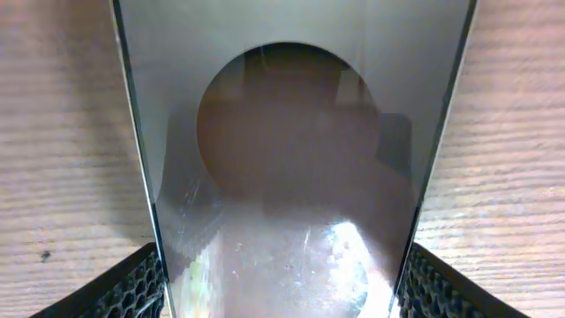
> Is point [368, 103] less than 180 millimeters away from where the picture was taken?
yep
> At what distance from the camera does point [207, 237] appear in mm? A rough figure will do.
99
> From the camera's point of view, which is nearer: point [347, 55] or point [311, 232]?
point [347, 55]
> Need depth of point [342, 66] from the camera. Measure in mm. A rough figure will do.
77
> Checking: how far is point [46, 96] from my camera right now in mm? A rough figure will do.
77
> what is distance of point [13, 182] to the camera
Measure in mm. A rough figure will do.
88
